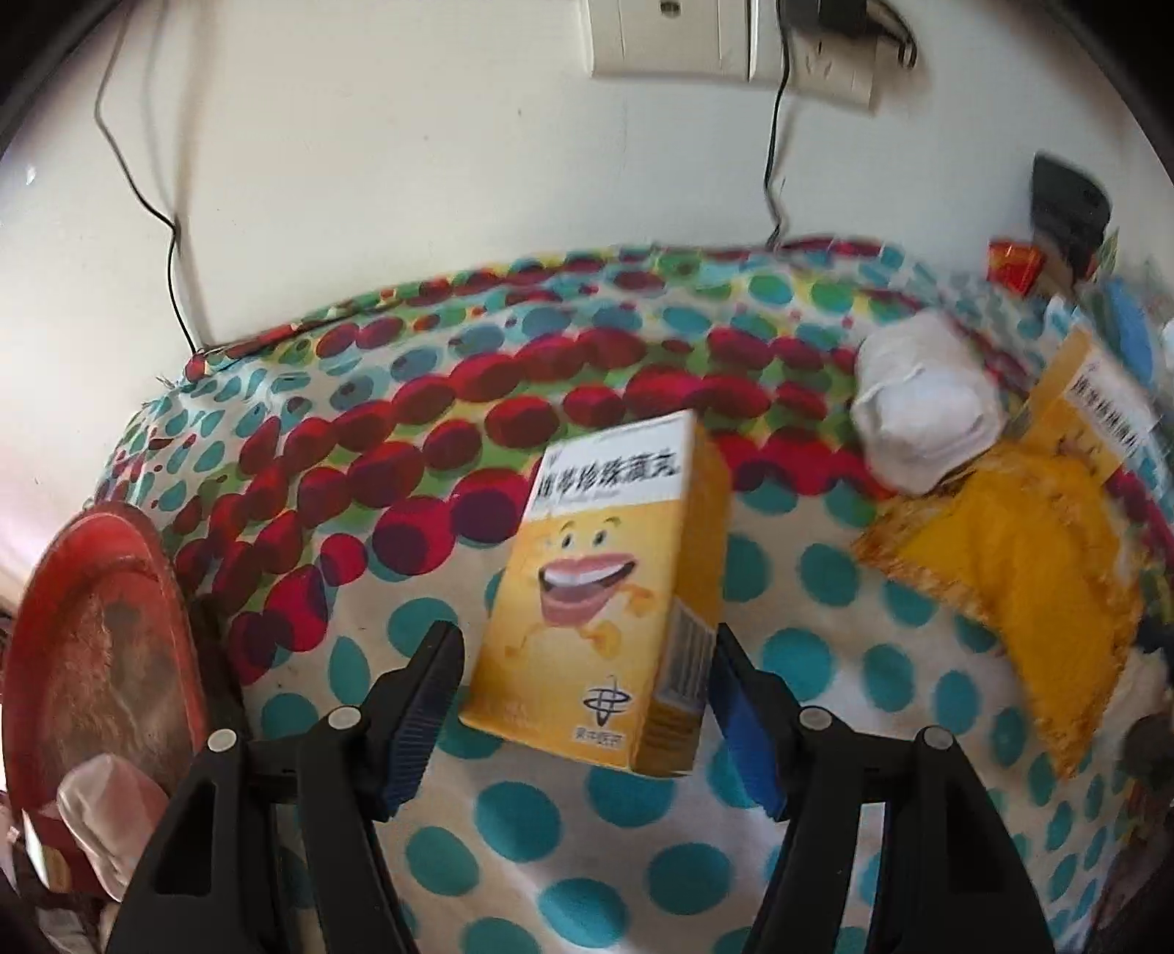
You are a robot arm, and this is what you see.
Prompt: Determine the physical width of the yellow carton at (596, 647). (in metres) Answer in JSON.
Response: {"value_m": 0.056}

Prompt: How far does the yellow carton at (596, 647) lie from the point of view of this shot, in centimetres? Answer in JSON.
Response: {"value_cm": 9.3}

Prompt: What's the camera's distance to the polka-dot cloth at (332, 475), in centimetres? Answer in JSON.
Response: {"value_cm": 17.1}

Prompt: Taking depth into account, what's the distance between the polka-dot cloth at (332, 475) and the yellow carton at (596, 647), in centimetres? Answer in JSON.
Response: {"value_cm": 14.1}

